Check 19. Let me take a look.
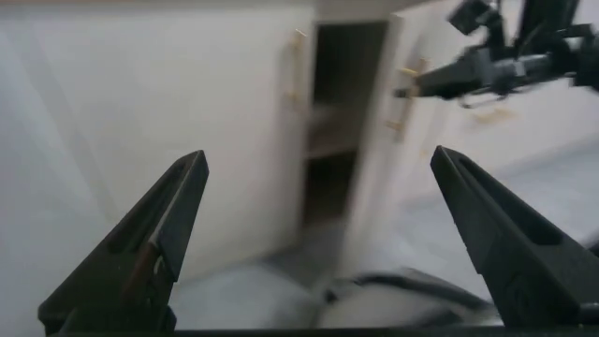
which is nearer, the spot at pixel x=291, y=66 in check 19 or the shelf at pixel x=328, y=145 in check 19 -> the spot at pixel x=291, y=66 in check 19
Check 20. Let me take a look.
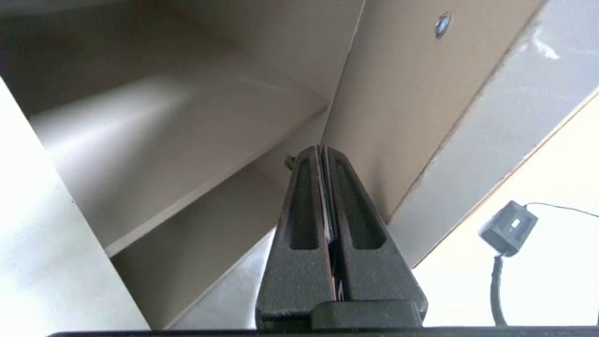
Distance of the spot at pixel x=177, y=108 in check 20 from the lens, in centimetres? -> approx. 42.5 cm
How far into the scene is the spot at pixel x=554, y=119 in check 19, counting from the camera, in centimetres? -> approx. 114.1 cm
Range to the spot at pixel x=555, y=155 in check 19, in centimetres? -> approx. 134.6 cm
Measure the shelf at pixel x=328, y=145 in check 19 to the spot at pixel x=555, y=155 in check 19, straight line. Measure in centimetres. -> approx. 126.0 cm
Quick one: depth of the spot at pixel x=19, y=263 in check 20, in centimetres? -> approx. 19.7 cm
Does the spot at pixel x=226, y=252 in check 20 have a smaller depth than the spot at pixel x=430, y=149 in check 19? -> yep
